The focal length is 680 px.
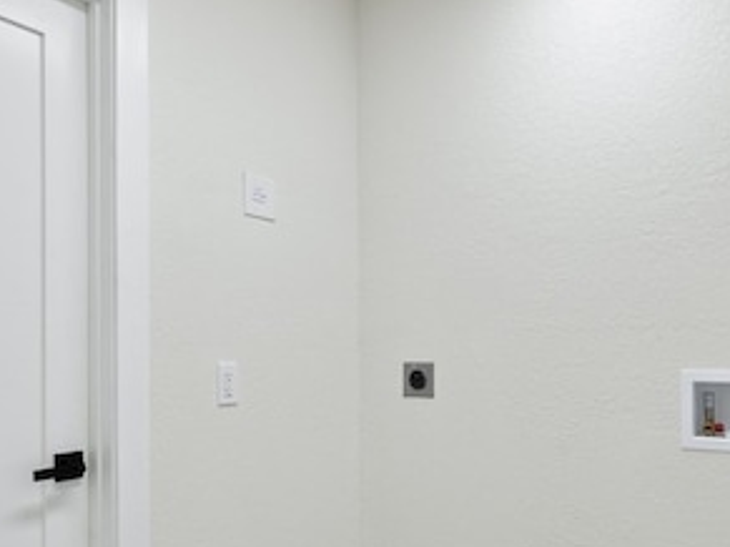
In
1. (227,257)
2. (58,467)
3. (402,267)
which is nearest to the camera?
(58,467)

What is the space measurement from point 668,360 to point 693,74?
71 centimetres

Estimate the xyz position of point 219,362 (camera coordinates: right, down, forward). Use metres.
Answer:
(-0.39, 0.25, 1.84)

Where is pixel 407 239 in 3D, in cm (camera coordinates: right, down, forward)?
(14, -10, 225)

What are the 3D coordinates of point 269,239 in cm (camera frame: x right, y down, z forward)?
(-28, -9, 204)

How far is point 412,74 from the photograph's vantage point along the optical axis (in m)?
2.31

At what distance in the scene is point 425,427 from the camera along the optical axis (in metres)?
2.13

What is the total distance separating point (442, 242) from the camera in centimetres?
217

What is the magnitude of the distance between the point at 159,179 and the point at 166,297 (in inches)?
11.5

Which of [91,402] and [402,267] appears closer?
[91,402]

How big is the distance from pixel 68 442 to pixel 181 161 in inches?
29.7

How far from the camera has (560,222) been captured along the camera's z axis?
194cm

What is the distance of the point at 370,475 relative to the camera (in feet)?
7.35

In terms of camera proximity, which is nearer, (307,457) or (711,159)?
(711,159)

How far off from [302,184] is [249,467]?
0.88 meters

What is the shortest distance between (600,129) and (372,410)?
110 centimetres

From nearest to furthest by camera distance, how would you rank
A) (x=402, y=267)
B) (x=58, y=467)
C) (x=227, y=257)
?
(x=58, y=467)
(x=227, y=257)
(x=402, y=267)

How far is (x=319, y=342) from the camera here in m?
2.17

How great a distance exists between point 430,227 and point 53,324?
1.14 meters

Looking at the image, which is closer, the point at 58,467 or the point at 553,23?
the point at 58,467

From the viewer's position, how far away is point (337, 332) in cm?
224

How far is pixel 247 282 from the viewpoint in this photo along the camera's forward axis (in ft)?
6.41

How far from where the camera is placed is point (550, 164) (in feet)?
6.51
